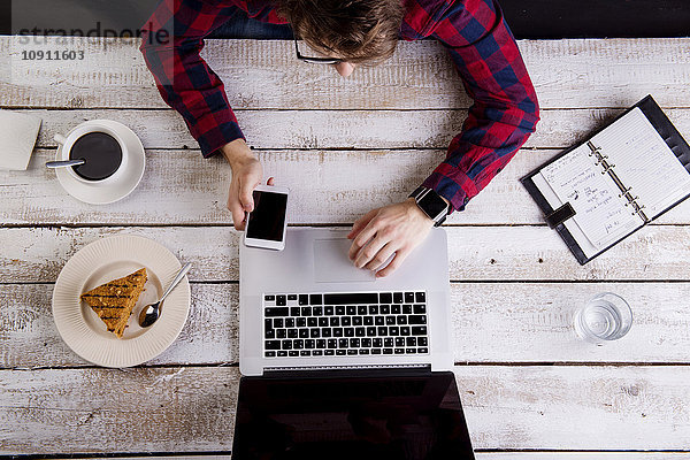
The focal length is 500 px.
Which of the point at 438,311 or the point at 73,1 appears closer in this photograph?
the point at 438,311

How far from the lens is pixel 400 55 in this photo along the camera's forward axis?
108 cm

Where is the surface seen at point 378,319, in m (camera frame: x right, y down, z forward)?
(0.06, 0.17, 0.94)

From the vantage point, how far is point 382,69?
42.1 inches

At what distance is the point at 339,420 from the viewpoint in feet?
2.76

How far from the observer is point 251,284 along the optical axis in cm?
95

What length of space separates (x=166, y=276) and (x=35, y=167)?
0.36 m

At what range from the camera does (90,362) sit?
95 centimetres

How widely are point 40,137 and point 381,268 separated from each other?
2.44 ft

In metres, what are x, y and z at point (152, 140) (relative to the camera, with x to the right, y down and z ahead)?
(-0.40, -0.18, 1.03)

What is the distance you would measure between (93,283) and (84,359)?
14 cm

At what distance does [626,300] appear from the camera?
1013mm

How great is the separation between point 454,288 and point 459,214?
0.15 meters

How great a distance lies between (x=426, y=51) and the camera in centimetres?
108

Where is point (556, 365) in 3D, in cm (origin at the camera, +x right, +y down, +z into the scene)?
(42, 27, 99)

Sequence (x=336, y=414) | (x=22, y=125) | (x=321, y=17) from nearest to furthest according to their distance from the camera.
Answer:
(x=321, y=17) → (x=336, y=414) → (x=22, y=125)

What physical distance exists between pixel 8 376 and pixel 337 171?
0.75m

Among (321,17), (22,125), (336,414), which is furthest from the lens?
(22,125)

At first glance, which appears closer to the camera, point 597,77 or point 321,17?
point 321,17

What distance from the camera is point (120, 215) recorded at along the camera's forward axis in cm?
100

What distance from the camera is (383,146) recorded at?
1051 millimetres

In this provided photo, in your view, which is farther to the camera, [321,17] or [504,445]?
[504,445]

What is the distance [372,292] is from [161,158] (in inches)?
20.2
